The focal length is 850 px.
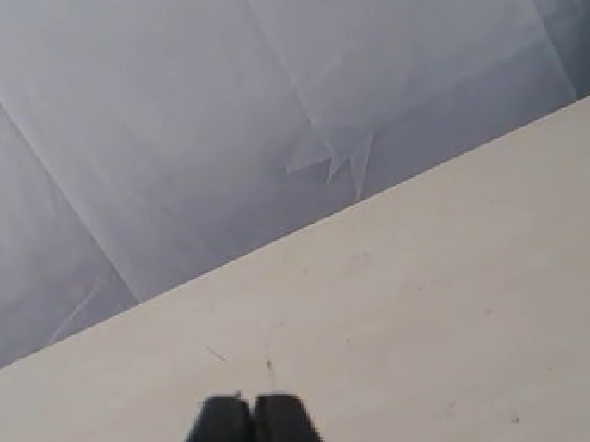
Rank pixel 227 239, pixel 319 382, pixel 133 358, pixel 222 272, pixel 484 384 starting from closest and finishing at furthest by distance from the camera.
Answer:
1. pixel 484 384
2. pixel 319 382
3. pixel 133 358
4. pixel 222 272
5. pixel 227 239

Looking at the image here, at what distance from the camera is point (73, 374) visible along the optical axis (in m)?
0.671

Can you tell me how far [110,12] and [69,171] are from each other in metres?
0.160

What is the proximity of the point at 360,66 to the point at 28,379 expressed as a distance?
39.7 centimetres

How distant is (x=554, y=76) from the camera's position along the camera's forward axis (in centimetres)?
77.0

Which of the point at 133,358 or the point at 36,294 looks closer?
the point at 133,358

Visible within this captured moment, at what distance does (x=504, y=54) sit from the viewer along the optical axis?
2.501 feet

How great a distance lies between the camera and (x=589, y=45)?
758 millimetres

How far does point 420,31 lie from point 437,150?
113mm

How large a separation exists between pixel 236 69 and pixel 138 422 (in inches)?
13.61

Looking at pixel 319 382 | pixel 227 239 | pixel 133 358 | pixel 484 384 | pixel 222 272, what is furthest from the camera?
pixel 227 239

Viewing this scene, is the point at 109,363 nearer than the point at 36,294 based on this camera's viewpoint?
Yes

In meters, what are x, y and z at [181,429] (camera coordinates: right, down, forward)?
(-0.072, 0.132, 0.532)

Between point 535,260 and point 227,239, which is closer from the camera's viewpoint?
point 535,260

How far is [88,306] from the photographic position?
2.870 ft

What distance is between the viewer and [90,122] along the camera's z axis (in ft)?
2.595

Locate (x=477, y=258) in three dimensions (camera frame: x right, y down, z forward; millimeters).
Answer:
(117, 24, 550)

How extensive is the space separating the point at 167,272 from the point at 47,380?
0.207m

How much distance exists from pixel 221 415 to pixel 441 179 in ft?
1.896

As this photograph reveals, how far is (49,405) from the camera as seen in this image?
643 millimetres

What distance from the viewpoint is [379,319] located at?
0.541 m

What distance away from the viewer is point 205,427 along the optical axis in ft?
0.340

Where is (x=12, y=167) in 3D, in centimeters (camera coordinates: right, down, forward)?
(-27.2, -5.2, 80.9)
